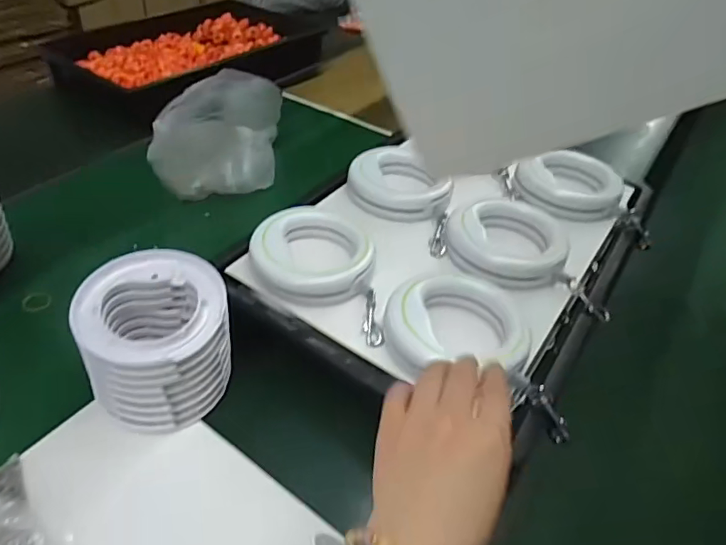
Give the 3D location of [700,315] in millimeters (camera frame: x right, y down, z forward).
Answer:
(987, 131, 1617)

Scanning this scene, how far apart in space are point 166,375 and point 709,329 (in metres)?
1.633

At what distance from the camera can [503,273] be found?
0.578 metres

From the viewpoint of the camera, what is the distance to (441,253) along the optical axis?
1.967 ft

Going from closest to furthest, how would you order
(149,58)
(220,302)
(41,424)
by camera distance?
(220,302) → (41,424) → (149,58)

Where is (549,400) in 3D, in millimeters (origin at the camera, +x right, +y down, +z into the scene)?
(157, 110, 452)

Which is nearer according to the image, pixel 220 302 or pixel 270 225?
pixel 220 302

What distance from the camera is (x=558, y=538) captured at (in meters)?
1.005

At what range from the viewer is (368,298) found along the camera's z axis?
20.22 inches

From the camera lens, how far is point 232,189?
0.773m

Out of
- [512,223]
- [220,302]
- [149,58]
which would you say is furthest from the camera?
[149,58]

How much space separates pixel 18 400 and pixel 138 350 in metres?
0.205

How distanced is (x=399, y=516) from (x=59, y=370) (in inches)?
18.40

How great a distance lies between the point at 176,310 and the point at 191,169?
1.059 ft

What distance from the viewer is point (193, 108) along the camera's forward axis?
2.493ft

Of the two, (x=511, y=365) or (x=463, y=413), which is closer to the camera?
(x=463, y=413)

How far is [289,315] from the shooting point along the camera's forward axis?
1.633 feet

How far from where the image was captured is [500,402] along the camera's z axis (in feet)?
1.003

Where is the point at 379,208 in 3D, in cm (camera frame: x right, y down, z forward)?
(1.9, -8.0, 65.3)

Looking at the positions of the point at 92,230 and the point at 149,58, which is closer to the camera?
the point at 92,230

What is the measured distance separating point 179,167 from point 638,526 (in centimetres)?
106.5

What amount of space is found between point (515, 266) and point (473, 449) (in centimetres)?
33.9

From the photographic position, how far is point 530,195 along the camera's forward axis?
2.301ft
